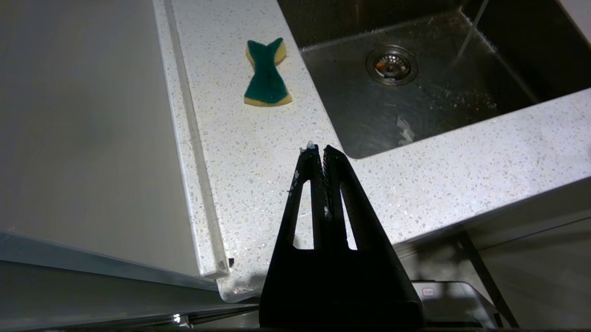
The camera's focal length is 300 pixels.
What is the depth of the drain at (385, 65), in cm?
65.3
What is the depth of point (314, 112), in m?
0.35
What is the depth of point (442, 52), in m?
0.67
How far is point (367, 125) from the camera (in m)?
0.60
